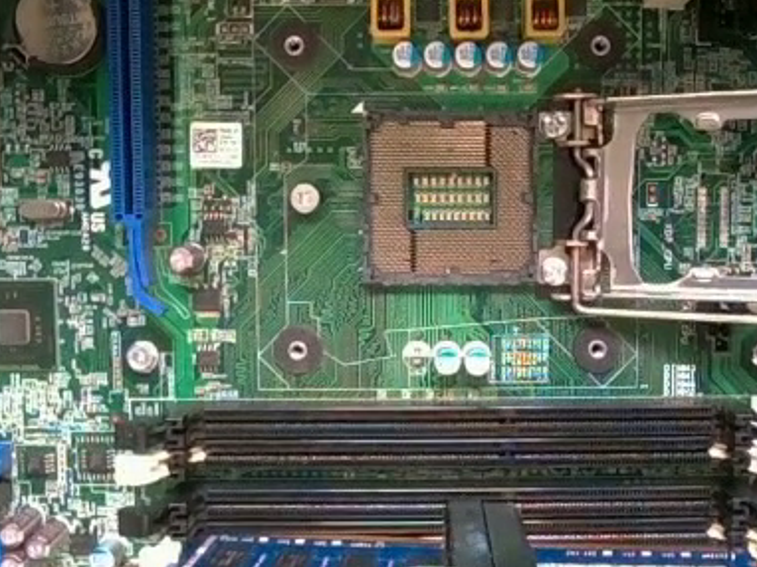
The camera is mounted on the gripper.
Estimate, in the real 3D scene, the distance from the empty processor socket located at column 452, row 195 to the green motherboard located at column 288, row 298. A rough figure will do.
Around 2 in.
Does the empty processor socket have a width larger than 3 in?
No.
